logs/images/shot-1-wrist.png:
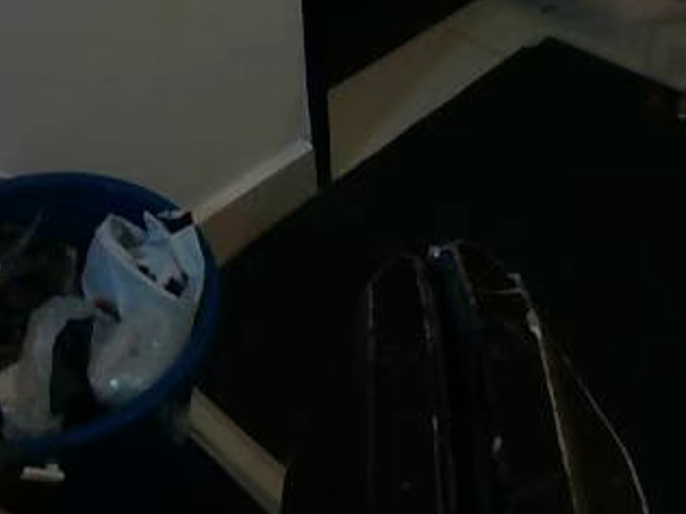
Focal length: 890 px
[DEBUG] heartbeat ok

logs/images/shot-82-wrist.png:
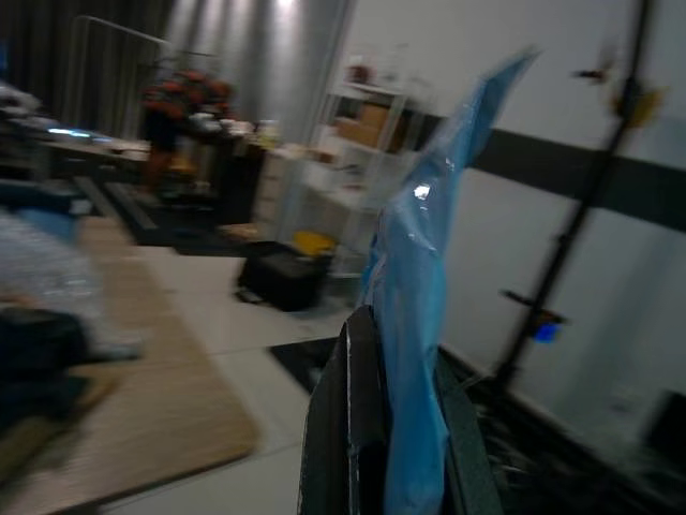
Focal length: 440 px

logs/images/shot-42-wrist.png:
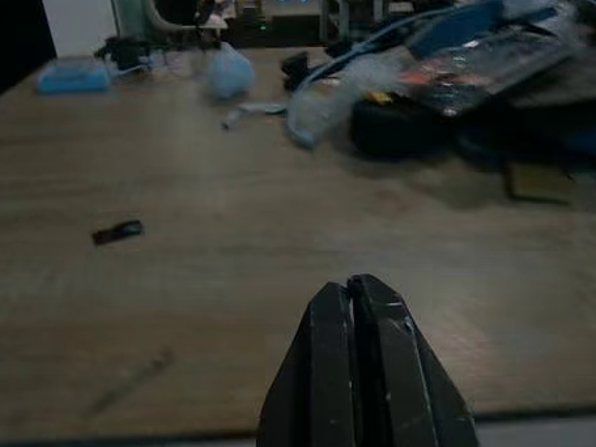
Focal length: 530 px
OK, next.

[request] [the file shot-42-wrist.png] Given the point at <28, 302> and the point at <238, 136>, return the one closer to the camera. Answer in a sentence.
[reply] Of the two, the point at <28, 302> and the point at <238, 136>, the one nearest the camera is the point at <28, 302>.
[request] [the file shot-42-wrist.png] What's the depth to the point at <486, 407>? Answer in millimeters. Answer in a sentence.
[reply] From where the picture was taken, the point at <486, 407> is about 212 millimeters away.
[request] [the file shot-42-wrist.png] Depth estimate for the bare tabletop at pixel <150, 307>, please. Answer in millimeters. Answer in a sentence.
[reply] The depth of the bare tabletop at pixel <150, 307> is 275 millimeters.
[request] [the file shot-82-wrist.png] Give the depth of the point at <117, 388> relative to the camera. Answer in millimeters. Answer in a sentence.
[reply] The distance from the camera to the point at <117, 388> is 387 millimeters.
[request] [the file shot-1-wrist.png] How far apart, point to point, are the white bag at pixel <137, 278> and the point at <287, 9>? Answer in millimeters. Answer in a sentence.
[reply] The actual distance between the white bag at pixel <137, 278> and the point at <287, 9> is close to 410 millimeters.
